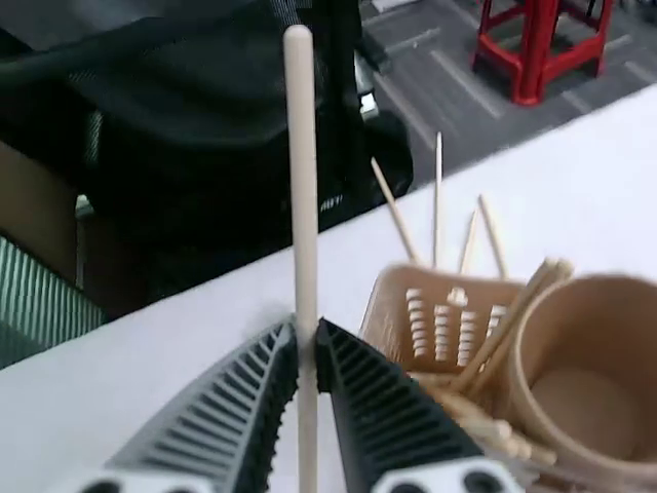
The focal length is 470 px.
Prompt: Give the depth of the spot at (23,205) relative to the camera.
Response: It's 76.2 centimetres away.

Prompt: Give the depth of the basket located at (431,308) relative to the camera.
Response: Around 27.2 centimetres.

Prompt: Tell me whether the spot at (549,358) is closer to the camera than the spot at (650,112). Reply YES or NO.
Response: YES.

Prompt: For this image, is the camera closer to the spot at (64,346) or not, when compared with the spot at (605,227)? Reply YES or NO.
Response: NO.

